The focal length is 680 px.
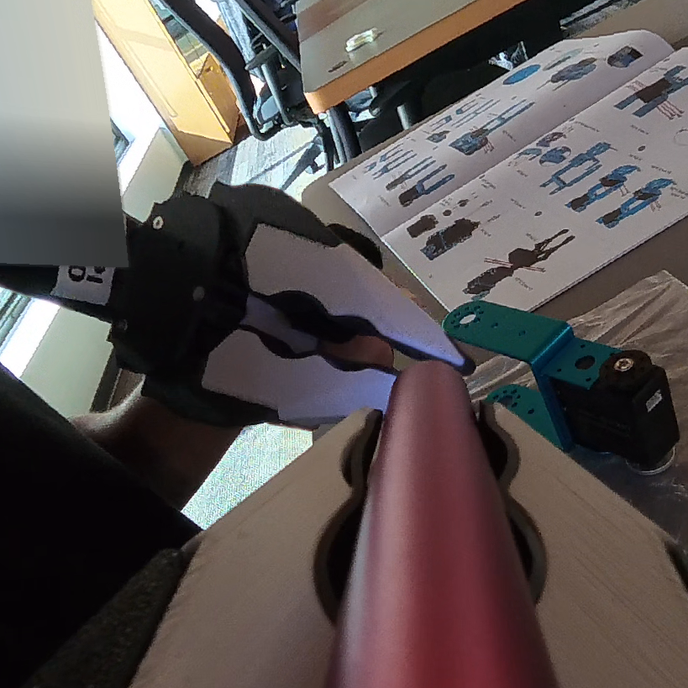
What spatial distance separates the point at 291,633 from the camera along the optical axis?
77 millimetres

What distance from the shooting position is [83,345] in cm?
289.1

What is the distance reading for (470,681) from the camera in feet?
0.147

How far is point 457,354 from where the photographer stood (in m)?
0.214

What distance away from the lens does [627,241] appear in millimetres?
404
